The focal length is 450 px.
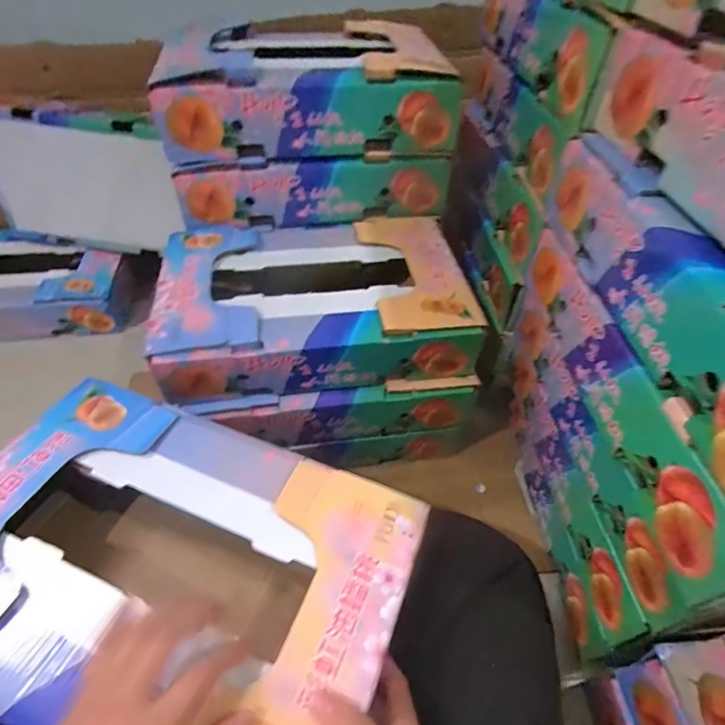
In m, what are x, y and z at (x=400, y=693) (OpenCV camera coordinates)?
(0.030, 0.258, 0.355)

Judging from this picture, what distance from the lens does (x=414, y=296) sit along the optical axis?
0.578 metres

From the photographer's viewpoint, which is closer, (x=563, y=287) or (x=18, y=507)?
(x=18, y=507)

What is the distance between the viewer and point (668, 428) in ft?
1.189

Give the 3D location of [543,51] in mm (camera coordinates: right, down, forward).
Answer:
(215, -371, 541)

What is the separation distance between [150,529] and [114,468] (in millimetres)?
90

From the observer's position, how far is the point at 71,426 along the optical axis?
0.451 m

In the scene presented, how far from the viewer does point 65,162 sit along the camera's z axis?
934 millimetres

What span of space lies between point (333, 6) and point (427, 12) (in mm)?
180

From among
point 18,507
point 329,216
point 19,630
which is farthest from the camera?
point 329,216

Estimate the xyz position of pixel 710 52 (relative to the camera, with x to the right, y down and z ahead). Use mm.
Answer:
(255, -227, 332)

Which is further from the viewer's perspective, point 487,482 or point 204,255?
point 487,482

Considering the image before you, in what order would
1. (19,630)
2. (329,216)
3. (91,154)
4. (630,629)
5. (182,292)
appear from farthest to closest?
(91,154) > (329,216) > (182,292) > (630,629) > (19,630)

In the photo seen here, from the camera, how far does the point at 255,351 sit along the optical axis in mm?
517

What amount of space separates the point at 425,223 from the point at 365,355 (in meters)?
0.274

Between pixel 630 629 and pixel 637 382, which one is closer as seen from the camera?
pixel 637 382

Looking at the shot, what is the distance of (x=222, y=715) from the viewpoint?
28.5 cm

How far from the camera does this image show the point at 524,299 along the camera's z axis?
62.0 cm

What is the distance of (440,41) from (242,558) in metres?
0.865

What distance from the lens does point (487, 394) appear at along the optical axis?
0.783 metres

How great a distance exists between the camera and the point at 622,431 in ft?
1.353

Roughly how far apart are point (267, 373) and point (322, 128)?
33.2 centimetres

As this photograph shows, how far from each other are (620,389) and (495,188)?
16.15 inches
